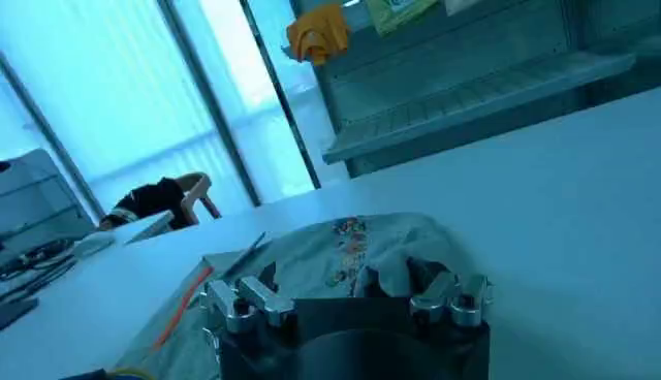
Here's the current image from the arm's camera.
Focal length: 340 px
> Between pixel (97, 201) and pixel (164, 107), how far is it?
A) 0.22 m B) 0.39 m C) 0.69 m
C
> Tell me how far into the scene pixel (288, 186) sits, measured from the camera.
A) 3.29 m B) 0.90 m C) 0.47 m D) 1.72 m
D
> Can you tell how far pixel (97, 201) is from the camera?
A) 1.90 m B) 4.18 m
A
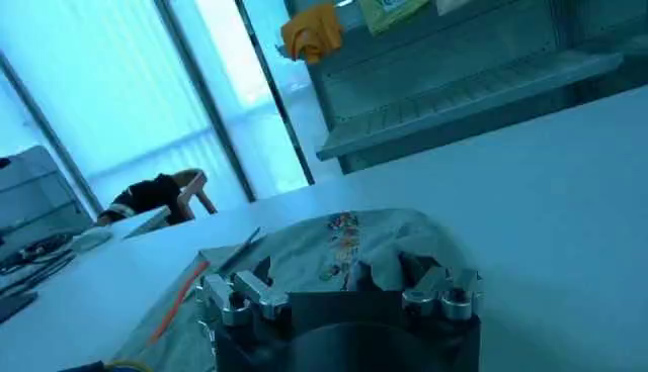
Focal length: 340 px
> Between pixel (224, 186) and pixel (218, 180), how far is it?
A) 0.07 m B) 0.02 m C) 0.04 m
C
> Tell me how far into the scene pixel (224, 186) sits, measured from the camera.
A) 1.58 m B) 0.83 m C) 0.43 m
A
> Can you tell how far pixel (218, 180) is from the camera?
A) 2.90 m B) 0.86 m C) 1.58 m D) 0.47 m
C
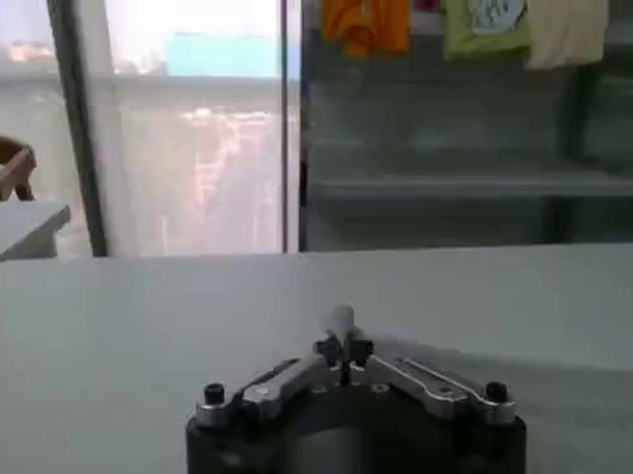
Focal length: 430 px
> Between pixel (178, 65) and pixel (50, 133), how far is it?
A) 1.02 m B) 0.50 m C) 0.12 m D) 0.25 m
B
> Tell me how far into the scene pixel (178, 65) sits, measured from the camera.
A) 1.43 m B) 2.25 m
A
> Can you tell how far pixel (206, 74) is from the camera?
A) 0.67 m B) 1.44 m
B
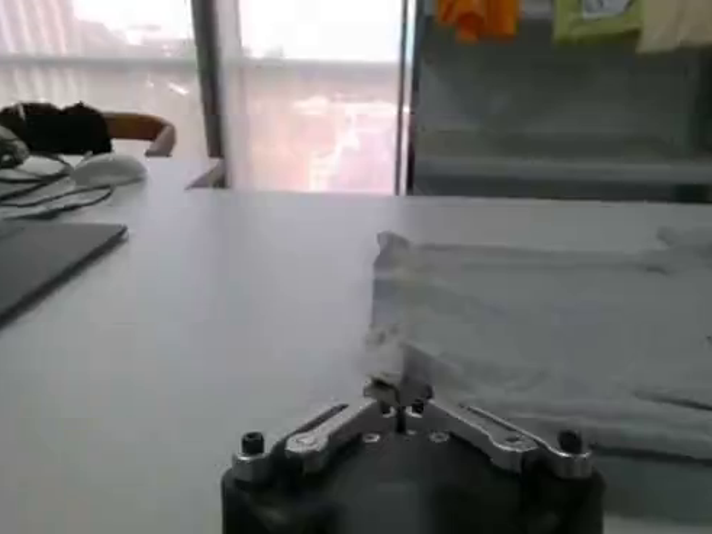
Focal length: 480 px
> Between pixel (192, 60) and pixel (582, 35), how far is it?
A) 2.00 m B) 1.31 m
B
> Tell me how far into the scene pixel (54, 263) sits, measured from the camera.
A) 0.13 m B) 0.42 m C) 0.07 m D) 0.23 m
B
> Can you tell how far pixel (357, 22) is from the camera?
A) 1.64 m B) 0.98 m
A
